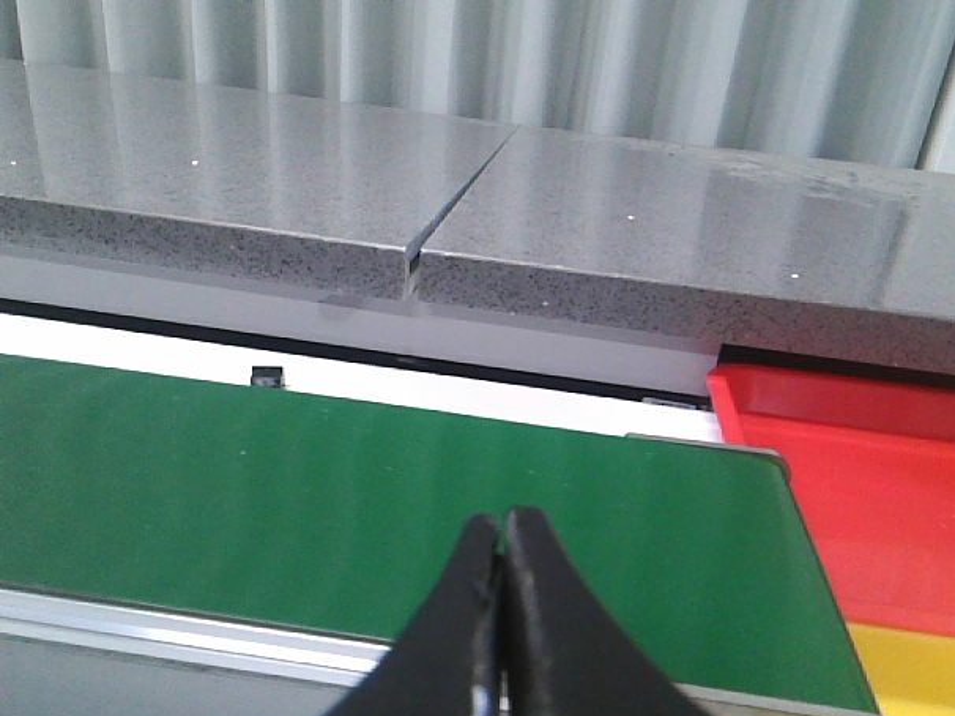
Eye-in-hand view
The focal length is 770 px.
Does dragging the yellow tray @ (940, 686) rightward take it away from the middle of the image?
yes
Should the gripper head right in the camera's view if it wants to get sideways closer to the green conveyor belt @ (289, 508)?
no
Which side of the frame should the arm head for if it wants to touch the yellow tray @ (940, 686): right or left?
right
